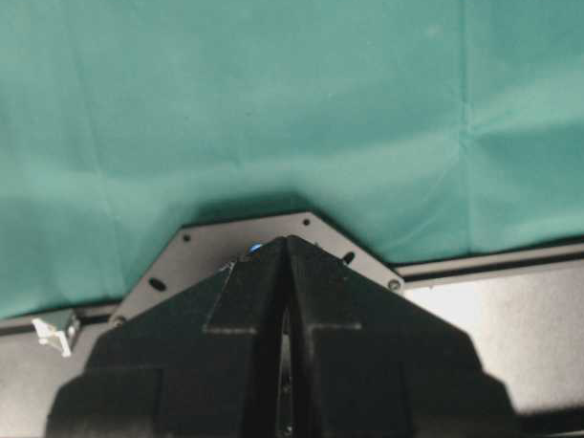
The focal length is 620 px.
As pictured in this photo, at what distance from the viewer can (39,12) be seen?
245 millimetres

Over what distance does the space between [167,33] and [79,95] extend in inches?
1.77

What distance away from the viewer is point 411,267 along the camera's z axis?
0.29m

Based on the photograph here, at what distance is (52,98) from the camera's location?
0.845 ft

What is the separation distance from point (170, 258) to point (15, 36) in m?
0.11

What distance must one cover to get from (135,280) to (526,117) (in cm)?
19.2

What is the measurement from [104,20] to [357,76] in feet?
0.34

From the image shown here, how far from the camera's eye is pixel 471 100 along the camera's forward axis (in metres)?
0.27

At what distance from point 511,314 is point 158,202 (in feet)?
0.59

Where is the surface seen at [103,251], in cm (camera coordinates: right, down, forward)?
(-8.7, 1.5, 28.5)

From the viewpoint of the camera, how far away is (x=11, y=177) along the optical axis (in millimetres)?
269

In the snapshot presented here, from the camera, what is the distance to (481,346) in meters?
0.31

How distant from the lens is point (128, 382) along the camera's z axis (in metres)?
0.08

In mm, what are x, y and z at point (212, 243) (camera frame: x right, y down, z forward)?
(-35, 11, 277)

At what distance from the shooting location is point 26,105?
258 mm

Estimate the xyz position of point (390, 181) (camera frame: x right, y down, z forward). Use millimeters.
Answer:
(44, -17, 281)

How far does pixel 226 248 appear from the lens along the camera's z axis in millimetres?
278

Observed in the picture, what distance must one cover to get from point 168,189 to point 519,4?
0.548ft
